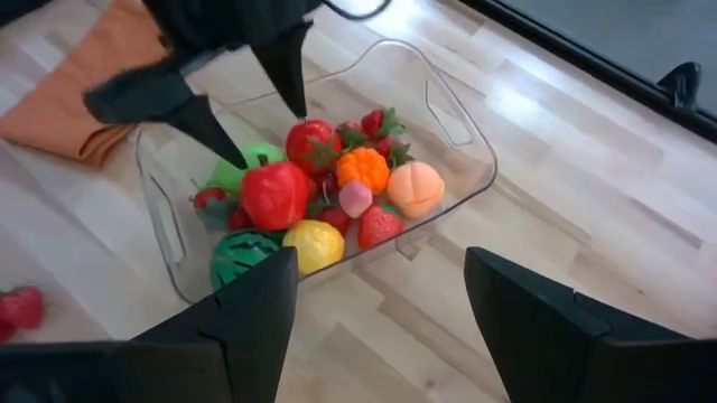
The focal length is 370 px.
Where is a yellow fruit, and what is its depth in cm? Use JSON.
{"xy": [312, 236], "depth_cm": 30.8}
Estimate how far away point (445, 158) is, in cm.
41.0
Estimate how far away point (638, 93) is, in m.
0.46
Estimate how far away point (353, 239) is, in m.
0.35
